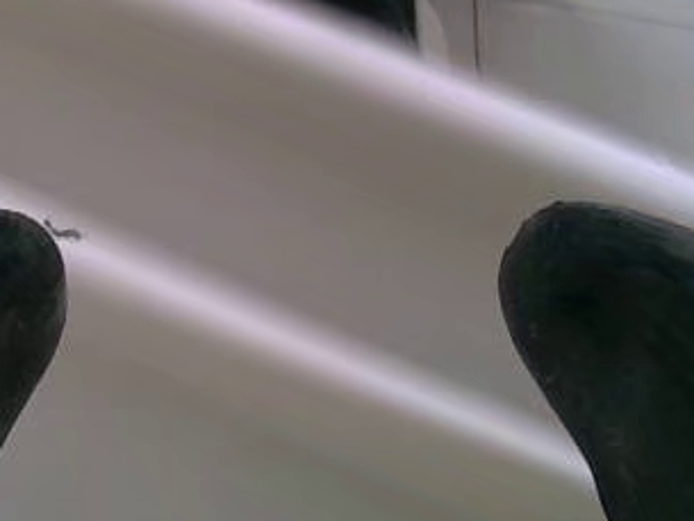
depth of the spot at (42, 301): 9.2 cm.
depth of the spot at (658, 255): 8.0 cm.
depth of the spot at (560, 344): 9.5 cm.
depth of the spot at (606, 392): 8.7 cm.
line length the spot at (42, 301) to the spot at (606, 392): 5.5 cm.
